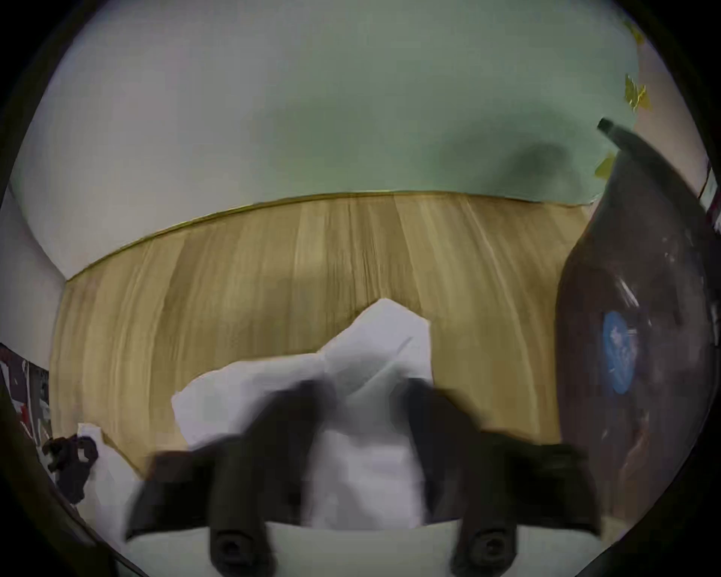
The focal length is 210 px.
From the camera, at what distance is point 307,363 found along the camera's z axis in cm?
10.8

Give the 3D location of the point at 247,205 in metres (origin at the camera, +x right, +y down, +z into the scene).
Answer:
(-0.113, -0.083, 0.185)

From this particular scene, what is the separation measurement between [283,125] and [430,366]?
202 mm

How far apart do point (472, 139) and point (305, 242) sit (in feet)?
0.586

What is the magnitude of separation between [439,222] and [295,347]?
15.7 cm

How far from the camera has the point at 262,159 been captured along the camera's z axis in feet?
0.491

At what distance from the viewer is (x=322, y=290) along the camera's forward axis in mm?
149

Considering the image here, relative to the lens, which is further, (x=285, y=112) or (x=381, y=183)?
(x=381, y=183)

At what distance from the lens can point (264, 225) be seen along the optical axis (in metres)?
0.178

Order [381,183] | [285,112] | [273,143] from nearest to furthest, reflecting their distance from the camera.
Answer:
[285,112] → [273,143] → [381,183]

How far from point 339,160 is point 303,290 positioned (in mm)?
116

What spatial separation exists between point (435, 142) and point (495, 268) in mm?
122

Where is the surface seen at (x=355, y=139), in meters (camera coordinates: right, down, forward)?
(-0.004, -0.123, 0.148)

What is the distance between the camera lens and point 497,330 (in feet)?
0.437

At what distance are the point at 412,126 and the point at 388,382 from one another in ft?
0.617

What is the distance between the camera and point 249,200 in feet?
0.594

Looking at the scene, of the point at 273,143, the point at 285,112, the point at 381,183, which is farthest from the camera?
the point at 381,183

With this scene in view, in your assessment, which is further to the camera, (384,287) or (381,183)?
(381,183)

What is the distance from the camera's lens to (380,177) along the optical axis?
181mm

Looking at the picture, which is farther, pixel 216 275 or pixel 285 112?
pixel 216 275

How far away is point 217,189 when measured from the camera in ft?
0.536

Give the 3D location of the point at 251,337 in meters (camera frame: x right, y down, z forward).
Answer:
(-0.075, 0.033, 0.133)

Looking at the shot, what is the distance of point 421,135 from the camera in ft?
0.481
